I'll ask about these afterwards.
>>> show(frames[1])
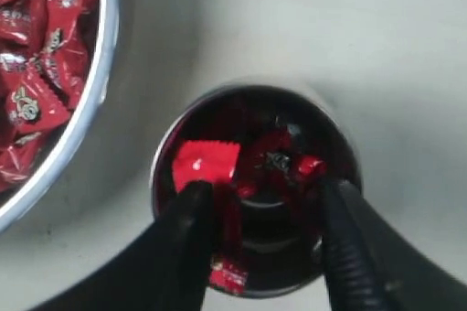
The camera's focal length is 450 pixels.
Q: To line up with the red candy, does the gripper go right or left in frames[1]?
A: left
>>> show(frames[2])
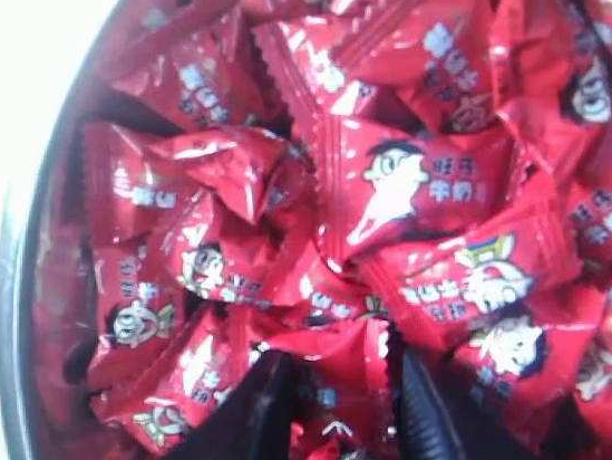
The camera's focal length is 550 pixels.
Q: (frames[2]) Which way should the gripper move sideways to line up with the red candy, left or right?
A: right
